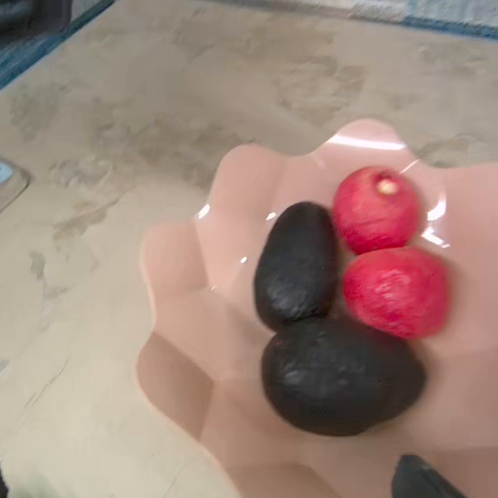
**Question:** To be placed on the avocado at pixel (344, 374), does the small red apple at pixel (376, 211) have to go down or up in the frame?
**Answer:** Down.

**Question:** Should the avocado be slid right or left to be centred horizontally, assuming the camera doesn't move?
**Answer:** Left.

